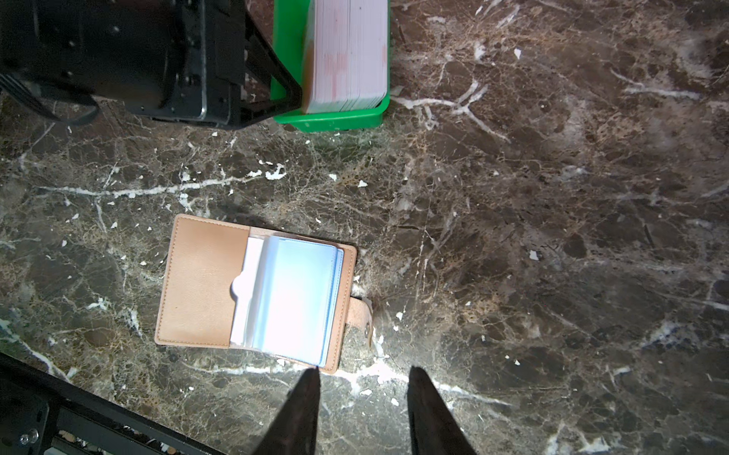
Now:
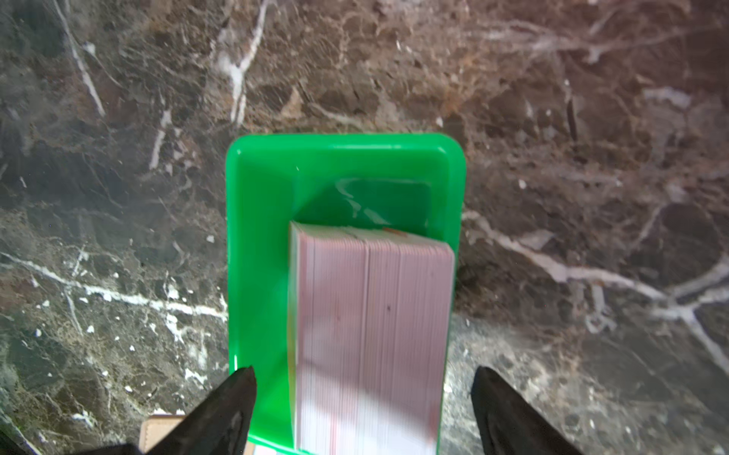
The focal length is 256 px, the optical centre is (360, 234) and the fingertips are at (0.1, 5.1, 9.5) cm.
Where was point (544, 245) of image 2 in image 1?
[400, 93]
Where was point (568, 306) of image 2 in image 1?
[416, 120]
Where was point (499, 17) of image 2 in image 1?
out of view
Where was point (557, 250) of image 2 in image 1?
[406, 93]
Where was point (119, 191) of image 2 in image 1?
[149, 118]
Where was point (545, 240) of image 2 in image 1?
[400, 90]
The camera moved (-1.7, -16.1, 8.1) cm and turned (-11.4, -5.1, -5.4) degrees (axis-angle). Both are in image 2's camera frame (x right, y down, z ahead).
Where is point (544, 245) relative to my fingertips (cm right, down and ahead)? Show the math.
Match in image 1: (400, 93)
Lens distortion: small, but non-square pixels can throw off triangulation
Depth by eye ≈ 11.7 cm
Right of the camera = (x − centre x) × depth / focal length = (544 − 360) × 11.7 / 256 = 8.4 cm
Down from the camera = (y − centre y) × depth / focal length = (245 − 234) × 11.7 / 256 = 0.5 cm
Offset = (right, down, depth) − fingertips = (8.4, 0.5, 11.7) − (0.1, 5.1, 9.5) = (8.3, -4.6, 2.2) cm
Would the fingertips close on that exact spot? no
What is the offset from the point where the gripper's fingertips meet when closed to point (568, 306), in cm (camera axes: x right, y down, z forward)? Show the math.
Match in image 1: (416, 120)
Lens distortion: small, but non-square pixels can throw off triangulation
Depth by eye ≈ 11.7 cm
Right of the camera ≈ 9.5 cm
Down from the camera ≈ 3.1 cm
Offset = (right, down, depth) − fingertips = (9.5, 3.1, 11.7) − (0.1, 5.1, 9.5) = (9.4, -2.0, 2.2) cm
Would the fingertips close on that exact spot? no
